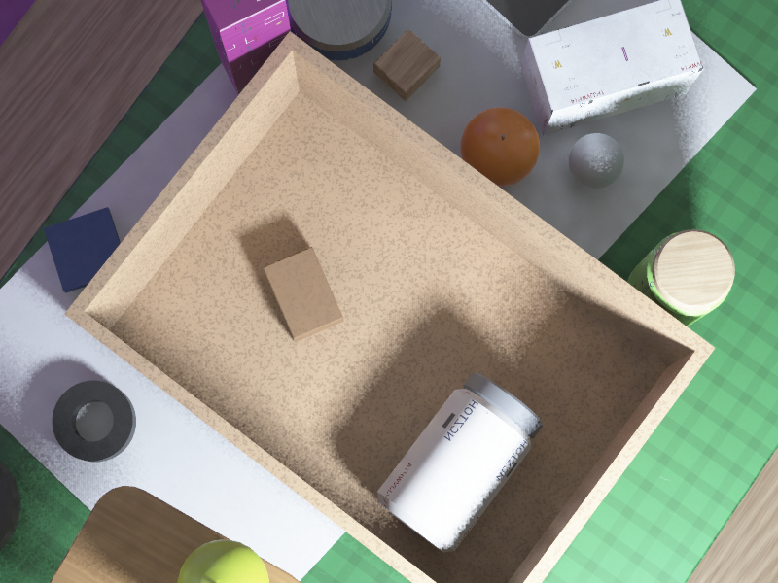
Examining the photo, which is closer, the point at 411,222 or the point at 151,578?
the point at 151,578

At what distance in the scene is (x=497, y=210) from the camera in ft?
4.099

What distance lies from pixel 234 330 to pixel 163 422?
0.089 meters

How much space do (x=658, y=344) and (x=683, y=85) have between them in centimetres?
20.6

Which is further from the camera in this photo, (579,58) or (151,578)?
(579,58)

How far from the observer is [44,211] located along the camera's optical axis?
200.9 centimetres

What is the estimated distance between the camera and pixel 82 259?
133.1 centimetres

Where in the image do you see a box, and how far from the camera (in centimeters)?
[610,65], 128.7 centimeters

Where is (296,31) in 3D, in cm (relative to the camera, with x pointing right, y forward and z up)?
(-7.2, 133.5, 20.2)

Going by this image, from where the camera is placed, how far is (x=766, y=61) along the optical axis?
1370mm

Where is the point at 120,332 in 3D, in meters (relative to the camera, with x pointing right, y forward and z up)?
(-0.208, 1.330, -0.032)

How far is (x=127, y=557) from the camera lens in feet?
3.855

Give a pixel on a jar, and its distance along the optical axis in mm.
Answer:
[460,462], 1246 mm

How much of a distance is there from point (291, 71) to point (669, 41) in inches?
11.21

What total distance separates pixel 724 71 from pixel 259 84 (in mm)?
383

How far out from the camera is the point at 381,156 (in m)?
1.351

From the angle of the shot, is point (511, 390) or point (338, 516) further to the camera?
point (511, 390)

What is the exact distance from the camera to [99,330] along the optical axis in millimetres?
1212

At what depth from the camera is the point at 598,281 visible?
4.032 feet
